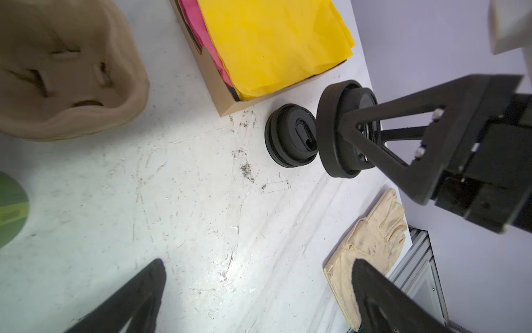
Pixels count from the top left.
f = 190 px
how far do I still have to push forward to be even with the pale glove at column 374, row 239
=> 206 mm
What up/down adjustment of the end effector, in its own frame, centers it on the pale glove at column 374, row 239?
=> Down by 203 mm
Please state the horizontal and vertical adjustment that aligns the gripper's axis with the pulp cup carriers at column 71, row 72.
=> Left by 165 mm, then up by 82 mm
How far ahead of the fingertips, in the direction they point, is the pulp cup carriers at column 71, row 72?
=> 123 mm
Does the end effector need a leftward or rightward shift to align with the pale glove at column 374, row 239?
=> Right
